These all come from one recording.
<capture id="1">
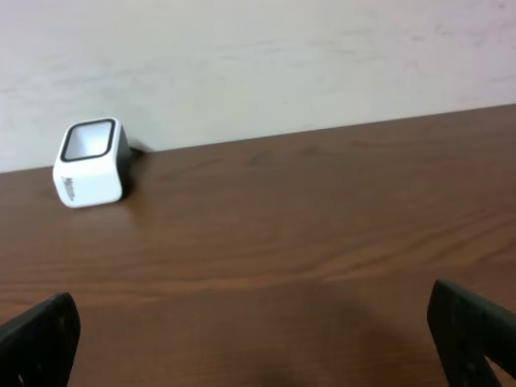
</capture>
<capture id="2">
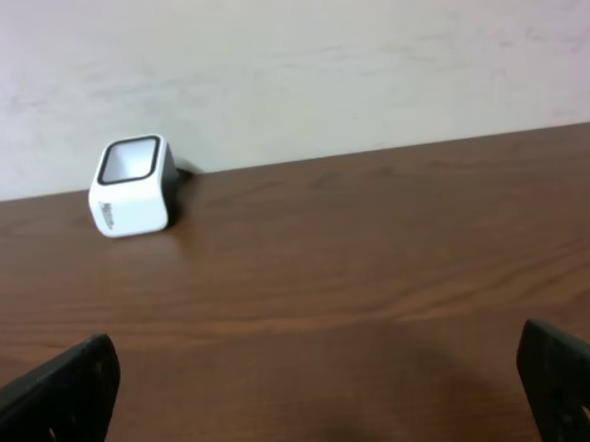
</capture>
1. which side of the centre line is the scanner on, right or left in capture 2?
Left
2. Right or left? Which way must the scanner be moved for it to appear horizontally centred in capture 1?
Right
